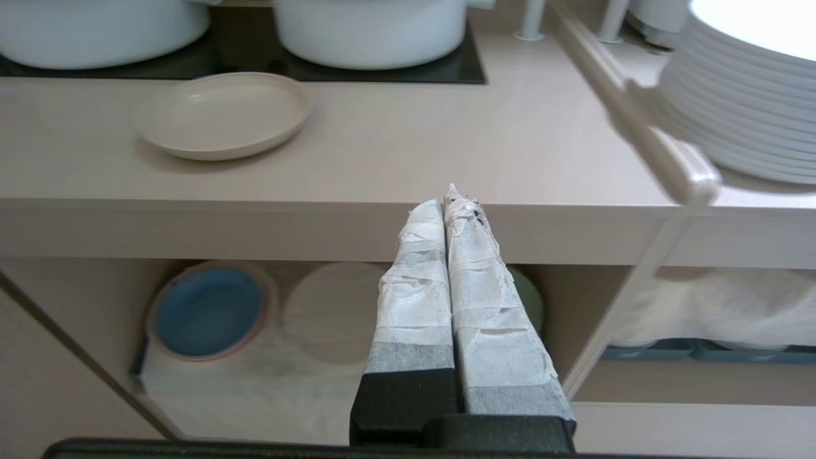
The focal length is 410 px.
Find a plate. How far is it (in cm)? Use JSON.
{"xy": [225, 115], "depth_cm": 51.9}
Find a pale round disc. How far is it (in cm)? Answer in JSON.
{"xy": [335, 313], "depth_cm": 80.8}
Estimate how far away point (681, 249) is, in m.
0.467
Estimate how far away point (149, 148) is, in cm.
46.4
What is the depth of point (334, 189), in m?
0.417
